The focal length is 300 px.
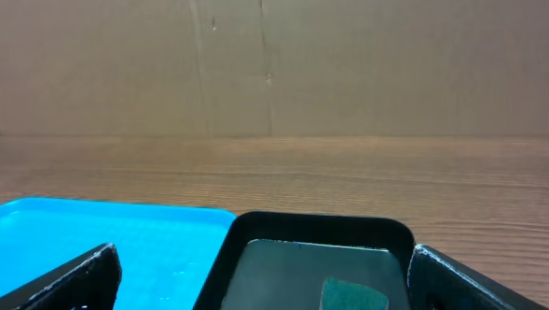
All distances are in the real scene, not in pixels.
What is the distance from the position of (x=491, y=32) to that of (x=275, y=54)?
36.4cm

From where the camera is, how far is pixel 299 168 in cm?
52.3

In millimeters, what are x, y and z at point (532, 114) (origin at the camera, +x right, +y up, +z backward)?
(451, 71, -541)

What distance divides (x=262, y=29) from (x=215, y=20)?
3.73 inches

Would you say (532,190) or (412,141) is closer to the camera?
(532,190)

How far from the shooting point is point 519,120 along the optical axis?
54.9 cm

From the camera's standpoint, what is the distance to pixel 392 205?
1.347 feet

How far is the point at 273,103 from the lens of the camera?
2.057ft

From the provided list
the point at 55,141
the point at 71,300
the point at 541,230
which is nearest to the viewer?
the point at 71,300

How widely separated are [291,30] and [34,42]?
1.999 feet

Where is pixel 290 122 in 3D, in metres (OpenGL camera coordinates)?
(0.033, 0.068, -0.637)

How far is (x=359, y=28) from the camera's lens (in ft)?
1.759

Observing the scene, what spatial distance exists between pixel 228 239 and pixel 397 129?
422mm

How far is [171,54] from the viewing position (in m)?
0.627

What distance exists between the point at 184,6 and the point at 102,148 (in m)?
0.368

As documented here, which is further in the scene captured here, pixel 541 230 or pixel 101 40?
pixel 101 40

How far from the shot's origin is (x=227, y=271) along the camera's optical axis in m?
0.313

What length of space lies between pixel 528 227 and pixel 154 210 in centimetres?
46.9

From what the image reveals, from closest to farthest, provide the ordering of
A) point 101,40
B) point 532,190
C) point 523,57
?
point 532,190, point 523,57, point 101,40

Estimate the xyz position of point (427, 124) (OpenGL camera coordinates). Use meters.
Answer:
(0.291, 0.058, -0.584)

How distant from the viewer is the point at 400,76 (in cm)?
55.7

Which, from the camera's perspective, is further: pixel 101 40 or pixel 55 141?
pixel 55 141

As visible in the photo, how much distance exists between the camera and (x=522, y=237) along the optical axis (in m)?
0.342
